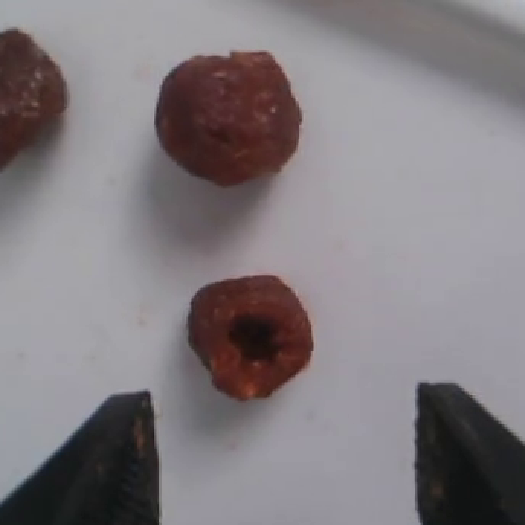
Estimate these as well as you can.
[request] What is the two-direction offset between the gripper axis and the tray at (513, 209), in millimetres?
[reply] 51 millimetres to the right, then 21 millimetres up.
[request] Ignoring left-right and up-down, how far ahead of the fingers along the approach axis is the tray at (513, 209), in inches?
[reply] 2.2 inches.
